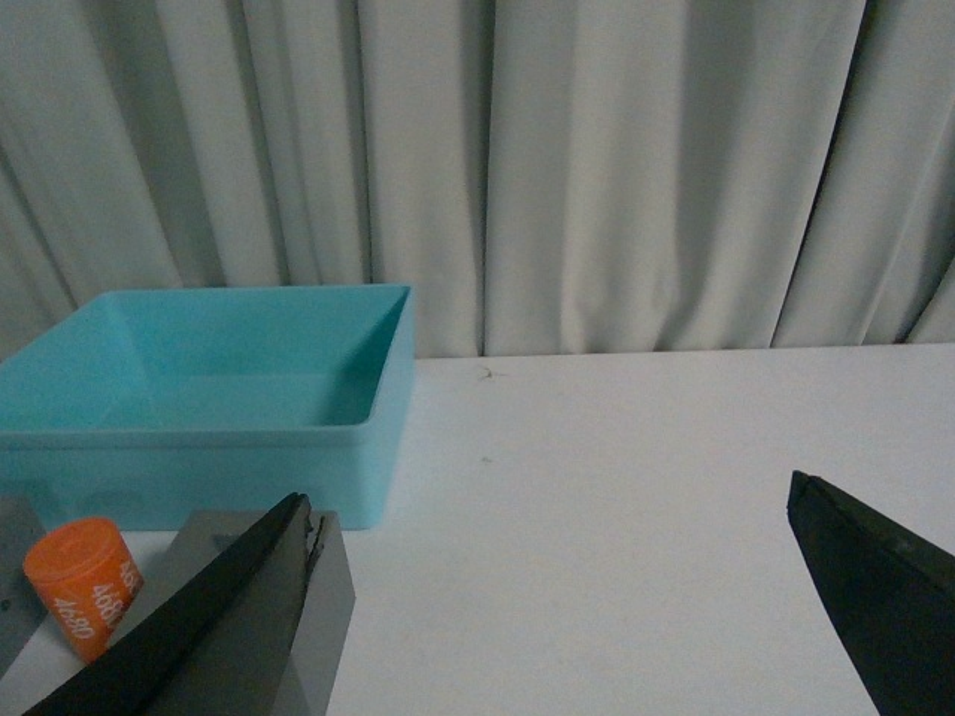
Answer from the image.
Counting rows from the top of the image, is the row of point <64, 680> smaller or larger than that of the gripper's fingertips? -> larger
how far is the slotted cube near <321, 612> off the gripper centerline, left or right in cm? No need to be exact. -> 10 centimeters to the left
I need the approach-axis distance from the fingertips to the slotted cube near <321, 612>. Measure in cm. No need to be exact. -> 14 centimeters
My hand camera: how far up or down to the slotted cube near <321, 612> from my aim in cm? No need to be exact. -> 21 centimeters down
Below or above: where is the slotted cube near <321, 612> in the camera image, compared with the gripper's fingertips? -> below
